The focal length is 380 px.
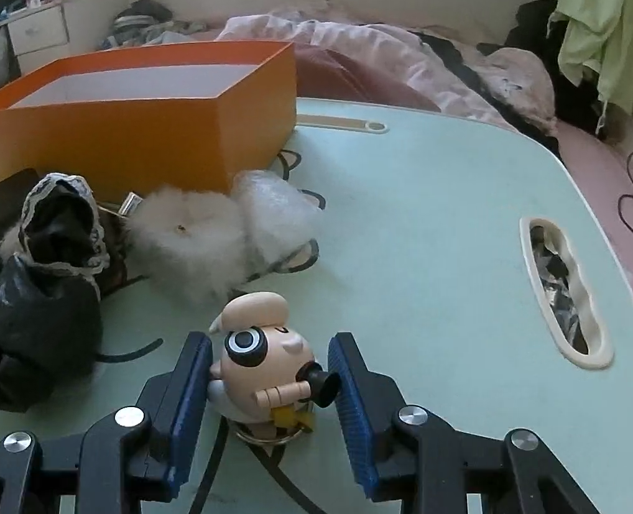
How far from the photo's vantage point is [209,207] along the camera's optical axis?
0.158m

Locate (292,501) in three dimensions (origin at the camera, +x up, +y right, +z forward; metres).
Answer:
(-0.073, -0.005, 0.098)

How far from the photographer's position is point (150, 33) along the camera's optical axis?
1.230 meters

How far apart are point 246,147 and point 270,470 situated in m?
0.145

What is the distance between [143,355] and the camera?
0.132m

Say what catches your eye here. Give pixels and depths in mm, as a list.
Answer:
- small figurine (263, 378): 92 mm

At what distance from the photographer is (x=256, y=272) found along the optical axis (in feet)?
0.543

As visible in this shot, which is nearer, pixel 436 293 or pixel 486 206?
pixel 436 293

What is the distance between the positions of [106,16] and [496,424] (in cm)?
185.5

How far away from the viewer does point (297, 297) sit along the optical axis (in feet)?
0.513

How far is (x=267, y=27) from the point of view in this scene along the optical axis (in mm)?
634

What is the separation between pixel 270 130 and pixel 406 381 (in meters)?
0.156

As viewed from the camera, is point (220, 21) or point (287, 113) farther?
point (220, 21)

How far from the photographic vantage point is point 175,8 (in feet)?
4.477

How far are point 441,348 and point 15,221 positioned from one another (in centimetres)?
20.6

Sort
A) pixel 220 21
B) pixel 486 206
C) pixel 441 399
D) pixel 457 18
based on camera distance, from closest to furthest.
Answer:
pixel 441 399 → pixel 486 206 → pixel 457 18 → pixel 220 21

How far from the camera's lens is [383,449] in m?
0.071

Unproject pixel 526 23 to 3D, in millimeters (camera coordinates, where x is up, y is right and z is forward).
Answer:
(739, 717, 940)
